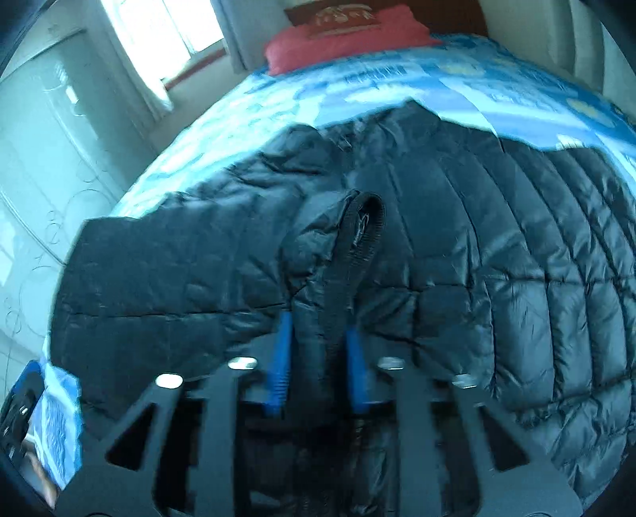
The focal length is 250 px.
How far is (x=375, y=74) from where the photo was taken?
0.443 m

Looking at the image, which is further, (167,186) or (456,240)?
(167,186)

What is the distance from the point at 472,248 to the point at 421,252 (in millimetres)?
33

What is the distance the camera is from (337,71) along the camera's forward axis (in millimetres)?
559

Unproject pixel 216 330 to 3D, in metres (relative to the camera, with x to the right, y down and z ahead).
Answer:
(-0.067, 0.048, 0.146)

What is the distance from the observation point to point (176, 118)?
143.5 cm

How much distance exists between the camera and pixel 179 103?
133.9 cm

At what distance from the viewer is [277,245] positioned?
0.167 m

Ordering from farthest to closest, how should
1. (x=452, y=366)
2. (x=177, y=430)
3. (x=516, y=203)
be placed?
(x=516, y=203)
(x=452, y=366)
(x=177, y=430)

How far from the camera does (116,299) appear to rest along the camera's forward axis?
6.50 inches

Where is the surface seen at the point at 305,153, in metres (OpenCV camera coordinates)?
(-0.012, -0.099, 0.219)

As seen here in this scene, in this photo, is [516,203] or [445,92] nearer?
[516,203]

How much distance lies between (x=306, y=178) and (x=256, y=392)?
17.8 centimetres

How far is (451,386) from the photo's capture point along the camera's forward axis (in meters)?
0.064

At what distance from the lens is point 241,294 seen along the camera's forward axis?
0.156 meters

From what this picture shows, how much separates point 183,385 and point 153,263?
0.164 meters

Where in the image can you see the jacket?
(537,258)

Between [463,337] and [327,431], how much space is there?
8.0 cm
